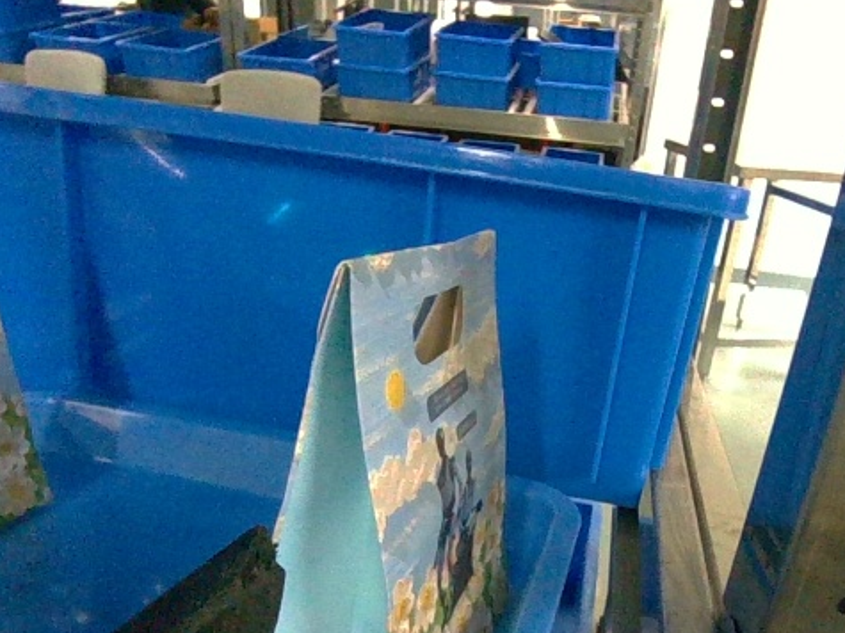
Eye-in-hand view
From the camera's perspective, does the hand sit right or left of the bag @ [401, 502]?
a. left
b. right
b

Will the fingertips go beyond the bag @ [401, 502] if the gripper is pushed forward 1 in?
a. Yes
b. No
b

